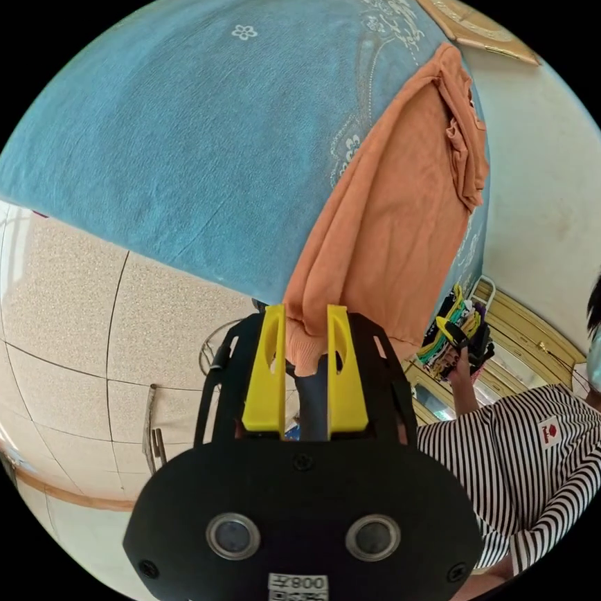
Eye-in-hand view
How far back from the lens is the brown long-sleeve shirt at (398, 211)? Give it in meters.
Roughly 0.286 m from the viewpoint.
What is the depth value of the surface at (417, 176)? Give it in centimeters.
It's roughly 28.3 cm from the lens.
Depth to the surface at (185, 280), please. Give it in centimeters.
Close to 75.9 cm.
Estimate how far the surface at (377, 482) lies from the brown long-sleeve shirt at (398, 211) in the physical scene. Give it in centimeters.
approx 35.1 cm
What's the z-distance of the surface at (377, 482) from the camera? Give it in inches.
1.5 in or so.
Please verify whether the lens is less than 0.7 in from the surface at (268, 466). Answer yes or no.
No
